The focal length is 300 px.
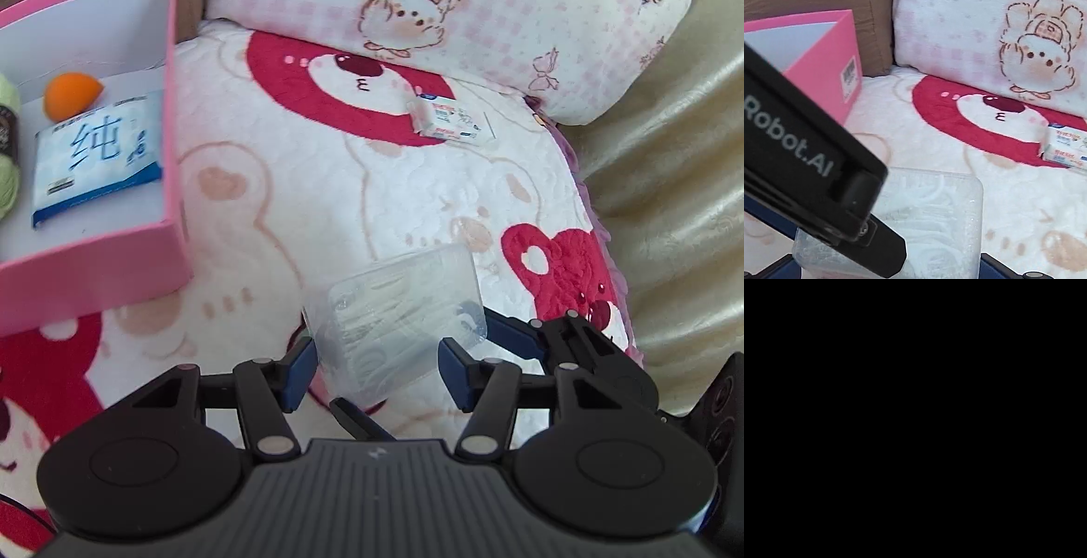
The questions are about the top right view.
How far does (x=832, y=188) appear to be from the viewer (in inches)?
2.44

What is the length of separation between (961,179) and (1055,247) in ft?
0.42

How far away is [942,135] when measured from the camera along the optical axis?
0.32 m

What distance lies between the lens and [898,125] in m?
0.34

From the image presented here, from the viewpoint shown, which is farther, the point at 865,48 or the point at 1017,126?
the point at 865,48

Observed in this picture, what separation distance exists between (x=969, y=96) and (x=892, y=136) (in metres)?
0.12

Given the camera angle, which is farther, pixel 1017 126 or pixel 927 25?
pixel 927 25

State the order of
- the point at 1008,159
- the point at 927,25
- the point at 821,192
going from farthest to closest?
the point at 927,25 → the point at 1008,159 → the point at 821,192

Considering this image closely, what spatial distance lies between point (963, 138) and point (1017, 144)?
5.8 centimetres

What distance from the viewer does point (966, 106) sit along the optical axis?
364 millimetres

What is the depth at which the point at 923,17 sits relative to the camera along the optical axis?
1.220 ft

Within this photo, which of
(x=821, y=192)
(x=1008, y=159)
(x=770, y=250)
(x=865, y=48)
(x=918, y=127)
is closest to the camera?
(x=821, y=192)

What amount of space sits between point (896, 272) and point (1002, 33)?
32.1 centimetres

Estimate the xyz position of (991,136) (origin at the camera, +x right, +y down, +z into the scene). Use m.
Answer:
(0.082, -0.005, 0.325)

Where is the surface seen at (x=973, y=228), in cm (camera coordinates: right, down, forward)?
(2.6, 3.9, 13.2)

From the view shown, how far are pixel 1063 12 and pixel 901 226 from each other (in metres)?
0.32

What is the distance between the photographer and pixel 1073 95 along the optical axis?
35.1 cm

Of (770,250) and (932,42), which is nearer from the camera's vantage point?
(770,250)

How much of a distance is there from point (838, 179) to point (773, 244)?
0.668 feet

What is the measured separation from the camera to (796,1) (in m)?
0.37

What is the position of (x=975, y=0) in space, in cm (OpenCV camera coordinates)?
(7.4, -16.9, 34.0)

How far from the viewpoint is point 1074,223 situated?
0.23 m

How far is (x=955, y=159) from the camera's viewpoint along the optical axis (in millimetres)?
295
